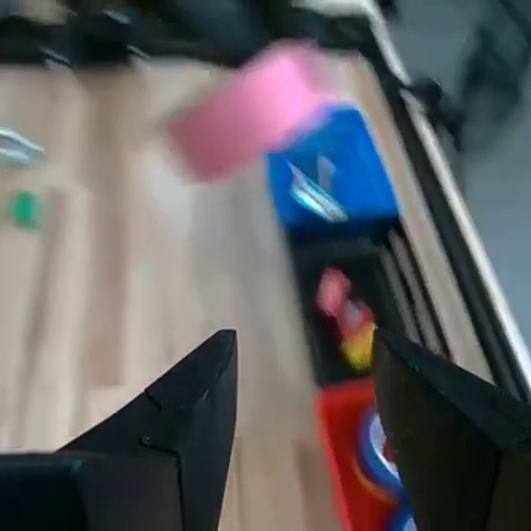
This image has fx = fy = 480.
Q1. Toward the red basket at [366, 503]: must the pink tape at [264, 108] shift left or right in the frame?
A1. right

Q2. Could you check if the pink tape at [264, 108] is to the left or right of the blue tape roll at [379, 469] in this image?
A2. left

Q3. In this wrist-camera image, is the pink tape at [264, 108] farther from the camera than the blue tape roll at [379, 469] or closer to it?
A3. closer

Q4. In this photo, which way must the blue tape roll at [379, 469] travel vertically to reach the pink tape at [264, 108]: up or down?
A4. up

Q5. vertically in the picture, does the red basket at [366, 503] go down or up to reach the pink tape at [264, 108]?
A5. up

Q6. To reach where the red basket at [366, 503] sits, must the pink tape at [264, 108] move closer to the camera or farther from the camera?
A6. farther

